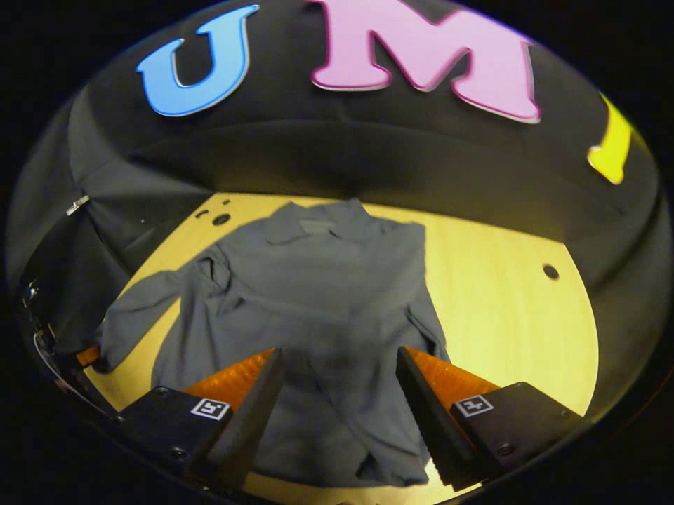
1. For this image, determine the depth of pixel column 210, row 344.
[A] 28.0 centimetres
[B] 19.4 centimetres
[A]
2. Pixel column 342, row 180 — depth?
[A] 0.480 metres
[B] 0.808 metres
[A]
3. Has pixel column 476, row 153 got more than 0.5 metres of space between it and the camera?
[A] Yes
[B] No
[B]
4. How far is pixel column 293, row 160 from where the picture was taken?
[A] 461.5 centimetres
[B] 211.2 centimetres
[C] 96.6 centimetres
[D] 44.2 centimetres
[D]
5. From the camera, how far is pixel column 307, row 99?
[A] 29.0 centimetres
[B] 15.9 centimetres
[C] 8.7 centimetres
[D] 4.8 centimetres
[A]
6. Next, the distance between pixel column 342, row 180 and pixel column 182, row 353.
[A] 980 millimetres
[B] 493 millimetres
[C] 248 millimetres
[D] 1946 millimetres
[B]
